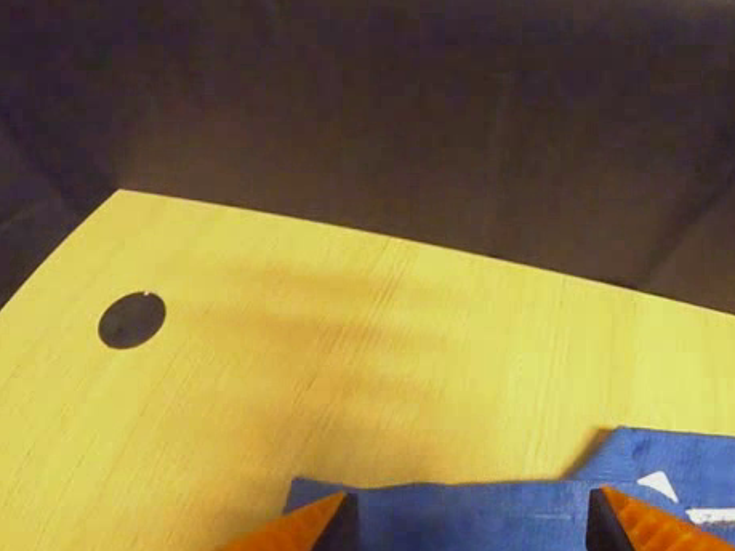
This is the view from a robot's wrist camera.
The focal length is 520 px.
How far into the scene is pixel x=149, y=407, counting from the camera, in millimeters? approx. 321 mm
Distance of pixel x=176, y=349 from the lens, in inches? approx. 14.1 in
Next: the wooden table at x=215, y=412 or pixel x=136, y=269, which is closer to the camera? the wooden table at x=215, y=412
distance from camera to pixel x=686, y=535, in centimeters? approx. 9.3 cm
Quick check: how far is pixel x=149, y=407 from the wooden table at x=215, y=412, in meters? approx. 0.052 m
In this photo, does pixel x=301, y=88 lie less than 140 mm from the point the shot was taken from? no
